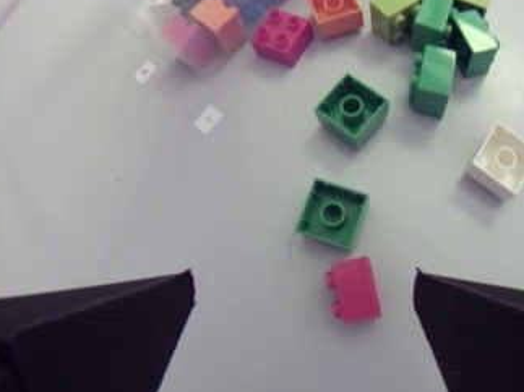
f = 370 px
[request] How far should the jaws open to grab the small red brick at (352,287)? Answer in centimetres.
[reply] The breadth of the small red brick at (352,287) is about 2.1 cm.
[request] Identify whichever of the small red brick at (352,287) and the dark green brick at (331,214) lies farther from the camera.
[reply] As for the small red brick at (352,287) and the dark green brick at (331,214), the farther away is the dark green brick.
[request] What is the true 3D distance from the dark green brick at (331,214) to the small red brick at (352,287)? Answer in centimetres.
[reply] Measured point to point, the dark green brick at (331,214) and the small red brick at (352,287) are 4.7 cm apart.
[request] Please tell me the depth of the white brick at (502,161) as seen from the camera. Answer in centimetres.
[reply] The camera sees the white brick at (502,161) at a depth of 18.5 cm.
